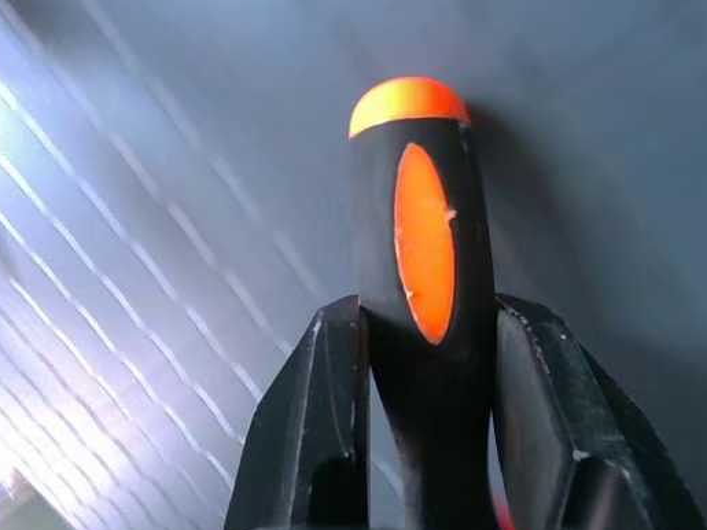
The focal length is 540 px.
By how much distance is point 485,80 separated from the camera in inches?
3.94

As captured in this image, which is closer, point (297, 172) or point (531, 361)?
point (531, 361)

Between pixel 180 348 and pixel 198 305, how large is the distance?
0.026 meters

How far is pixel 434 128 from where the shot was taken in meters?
0.098

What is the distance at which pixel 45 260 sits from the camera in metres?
0.217

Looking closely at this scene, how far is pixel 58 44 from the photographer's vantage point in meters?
0.159

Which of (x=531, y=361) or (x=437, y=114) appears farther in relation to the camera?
(x=437, y=114)

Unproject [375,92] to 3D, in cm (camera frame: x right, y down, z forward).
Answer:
(0.4, -3.3, 10.4)

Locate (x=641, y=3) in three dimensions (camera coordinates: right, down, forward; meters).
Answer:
(0.048, -0.043, 0.087)

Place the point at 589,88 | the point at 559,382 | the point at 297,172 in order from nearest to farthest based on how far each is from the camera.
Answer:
the point at 559,382 < the point at 589,88 < the point at 297,172

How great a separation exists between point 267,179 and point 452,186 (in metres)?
0.059

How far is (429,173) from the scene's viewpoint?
0.096 metres

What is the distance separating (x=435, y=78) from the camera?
104mm

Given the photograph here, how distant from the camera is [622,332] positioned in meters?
0.111

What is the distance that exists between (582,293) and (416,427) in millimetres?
45

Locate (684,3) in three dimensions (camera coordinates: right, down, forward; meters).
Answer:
(0.053, -0.042, 0.084)

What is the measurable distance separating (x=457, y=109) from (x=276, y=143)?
0.050 meters

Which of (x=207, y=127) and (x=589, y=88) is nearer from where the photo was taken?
(x=589, y=88)

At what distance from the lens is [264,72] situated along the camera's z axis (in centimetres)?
12.5

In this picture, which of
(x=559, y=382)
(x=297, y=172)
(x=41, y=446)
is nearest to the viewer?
(x=559, y=382)

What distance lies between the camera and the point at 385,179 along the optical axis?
9.7 cm

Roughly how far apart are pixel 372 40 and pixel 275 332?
0.093 metres

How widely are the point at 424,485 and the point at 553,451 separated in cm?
3.3
